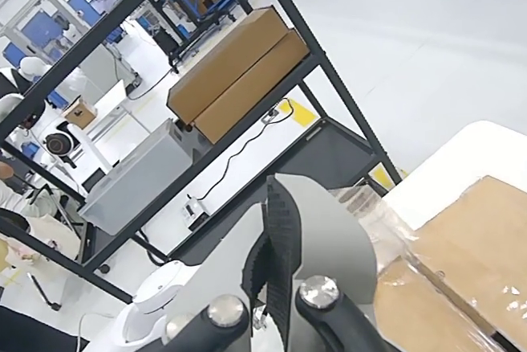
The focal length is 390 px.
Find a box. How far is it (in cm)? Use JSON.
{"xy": [286, 55], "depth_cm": 82.6}
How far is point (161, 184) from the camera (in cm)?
82.8
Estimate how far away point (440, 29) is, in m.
1.632
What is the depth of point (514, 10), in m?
1.473
